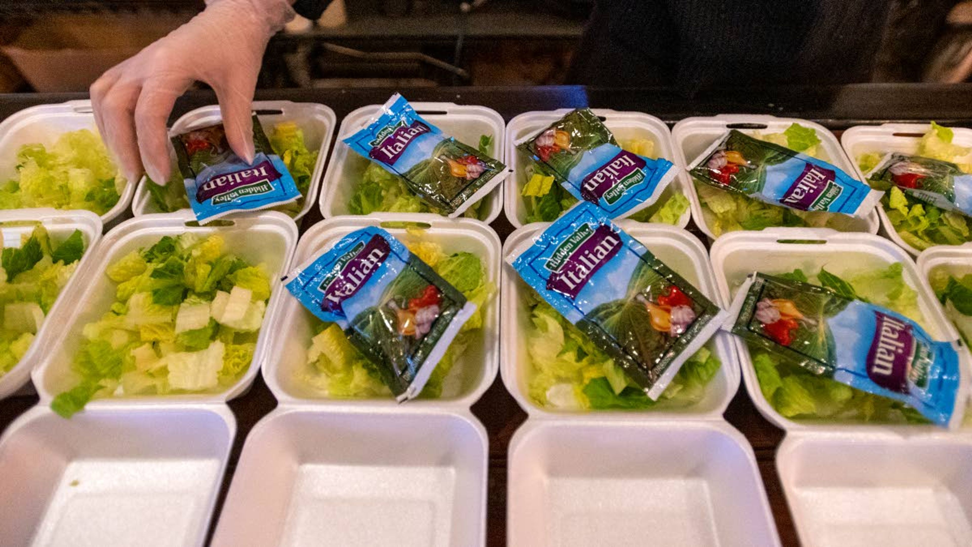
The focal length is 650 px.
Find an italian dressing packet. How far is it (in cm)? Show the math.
Location: (850, 343)
Endpoints: (736, 296), (963, 395)
Span in the image = √((963 - 736)² + (395 - 296)²) = 248 px
Actual span ≈ 14.3 cm
Distance = focal length × actual span / span in the image = 650 × 14.3 / 248 = 37.5 cm
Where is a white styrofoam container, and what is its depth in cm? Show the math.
Location: (367, 438)
Endpoints: (309, 543), (478, 222)
Span in the image = √((478 - 309)² + (543 - 222)²) = 363 px
Actual span ≈ 21.2 cm
Distance = focal length × actual span / span in the image = 650 × 21.2 / 363 = 38.0 cm
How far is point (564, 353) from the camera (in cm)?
40.7
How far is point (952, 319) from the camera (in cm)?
41.5
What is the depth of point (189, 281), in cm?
42.7
